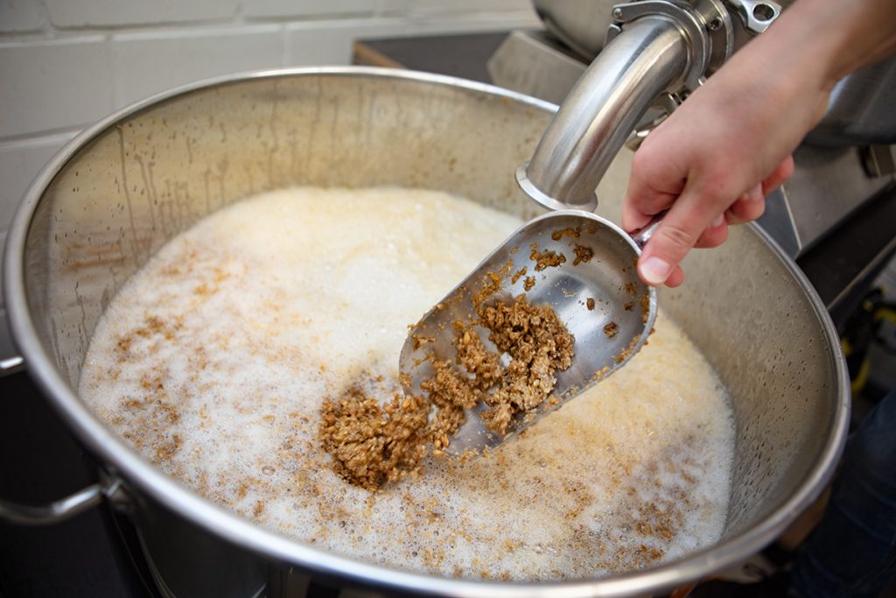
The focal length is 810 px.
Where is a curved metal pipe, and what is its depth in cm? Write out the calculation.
Location: (604, 112)
Edges: (537, 201), (670, 21)
Size in the image = sqrt((670 - 537)**2 + (201 - 21)**2) = 224 px
Real size ~ 14.1 cm
Depth = focal length * real size / size in the image = 810 * 14.1 / 224 = 51.0 cm
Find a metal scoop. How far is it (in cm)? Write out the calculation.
Location: (563, 287)
Edges: (406, 393), (654, 228)
Size in the image = sqrt((654 - 406)**2 + (393 - 228)**2) = 298 px
Real size ~ 20.6 cm
Depth = focal length * real size / size in the image = 810 * 20.6 / 298 = 56.0 cm
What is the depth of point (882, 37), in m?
0.423
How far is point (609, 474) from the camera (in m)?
0.573
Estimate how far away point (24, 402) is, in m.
0.772
